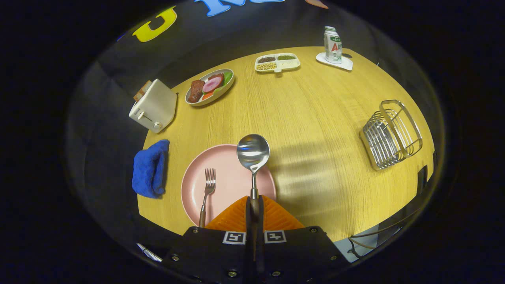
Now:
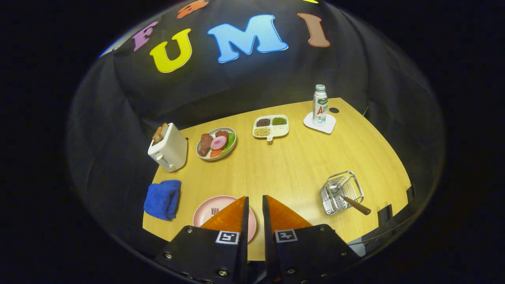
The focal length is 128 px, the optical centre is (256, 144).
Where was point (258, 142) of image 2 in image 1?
[263, 77]
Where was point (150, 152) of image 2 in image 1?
[130, 113]
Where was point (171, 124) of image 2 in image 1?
[155, 80]
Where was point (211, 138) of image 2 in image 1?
[203, 83]
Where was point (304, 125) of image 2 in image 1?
[317, 61]
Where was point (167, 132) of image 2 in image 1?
[149, 87]
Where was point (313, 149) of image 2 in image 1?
[335, 82]
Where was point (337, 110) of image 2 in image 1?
[350, 56]
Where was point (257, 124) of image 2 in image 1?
[259, 61]
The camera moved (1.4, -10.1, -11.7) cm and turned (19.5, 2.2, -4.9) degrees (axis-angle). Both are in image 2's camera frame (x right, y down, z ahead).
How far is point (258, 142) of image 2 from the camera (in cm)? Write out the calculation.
Match in image 1: (263, 77)
Lens distortion: too large to triangulate
Depth ≈ 53.1 cm
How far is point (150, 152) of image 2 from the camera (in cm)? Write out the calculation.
Match in image 1: (130, 113)
Lens distortion: too large to triangulate
Depth ≈ 36.5 cm
